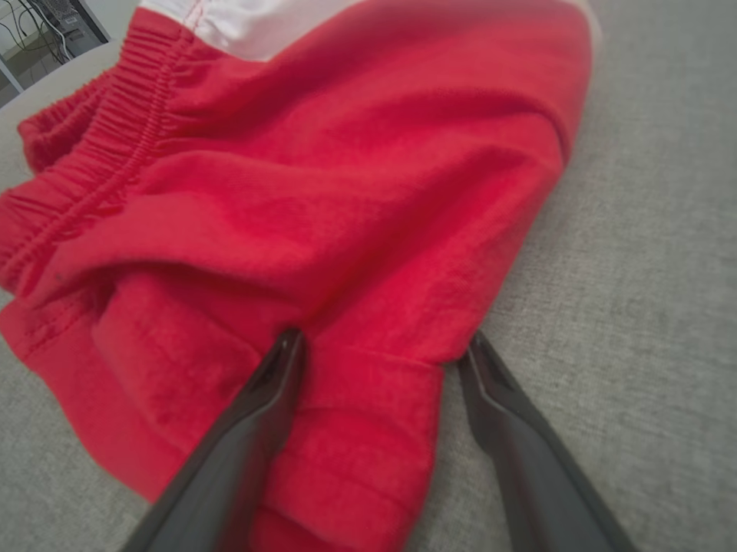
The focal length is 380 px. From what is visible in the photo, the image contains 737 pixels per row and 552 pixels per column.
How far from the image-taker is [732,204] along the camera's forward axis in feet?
0.308

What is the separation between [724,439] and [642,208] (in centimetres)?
6.2

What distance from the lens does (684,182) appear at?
0.337ft

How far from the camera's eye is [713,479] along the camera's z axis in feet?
0.213

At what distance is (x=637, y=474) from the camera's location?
2.72 inches

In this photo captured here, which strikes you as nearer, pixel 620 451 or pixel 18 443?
pixel 620 451

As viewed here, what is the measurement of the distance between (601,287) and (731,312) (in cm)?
2.7

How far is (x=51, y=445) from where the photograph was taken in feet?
0.403

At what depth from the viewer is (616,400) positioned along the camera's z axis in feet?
0.257

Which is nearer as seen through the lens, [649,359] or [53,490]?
[649,359]

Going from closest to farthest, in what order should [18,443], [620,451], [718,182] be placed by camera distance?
[620,451] → [718,182] → [18,443]

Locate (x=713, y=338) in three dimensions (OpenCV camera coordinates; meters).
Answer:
(0.077, 0.014, 0.079)

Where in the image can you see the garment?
(313, 176)

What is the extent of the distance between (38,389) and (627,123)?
23.0cm

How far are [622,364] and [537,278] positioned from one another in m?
0.030

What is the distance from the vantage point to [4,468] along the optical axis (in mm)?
125

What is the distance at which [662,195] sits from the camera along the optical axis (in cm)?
10.3

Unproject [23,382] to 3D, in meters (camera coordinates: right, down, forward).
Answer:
(-0.136, 0.042, 0.144)
